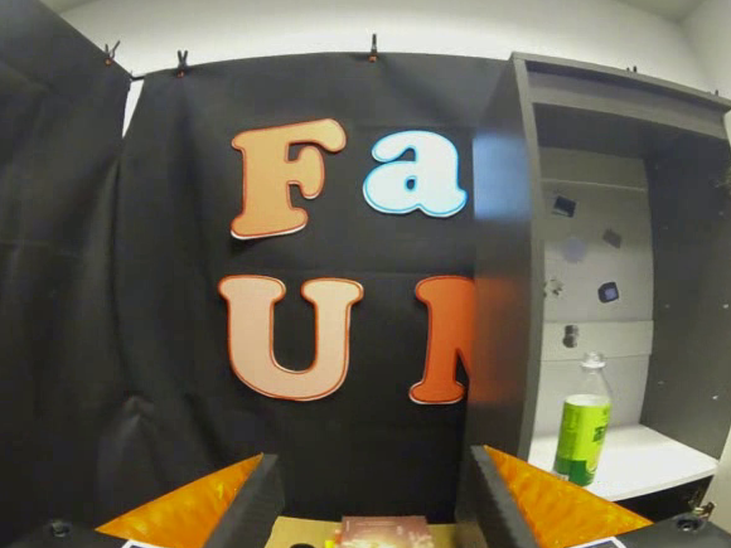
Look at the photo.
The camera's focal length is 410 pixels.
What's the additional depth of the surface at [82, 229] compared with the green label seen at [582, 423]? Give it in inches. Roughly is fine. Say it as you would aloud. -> fourteen inches
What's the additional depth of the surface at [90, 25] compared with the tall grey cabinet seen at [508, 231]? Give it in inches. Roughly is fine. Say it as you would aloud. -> thirty-seven inches
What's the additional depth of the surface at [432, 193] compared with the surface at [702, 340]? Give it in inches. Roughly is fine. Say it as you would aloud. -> sixteen inches
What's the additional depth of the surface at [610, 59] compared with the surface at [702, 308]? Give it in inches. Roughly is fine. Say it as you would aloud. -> thirty-three inches
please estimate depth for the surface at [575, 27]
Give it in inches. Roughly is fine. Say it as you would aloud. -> fifty-three inches
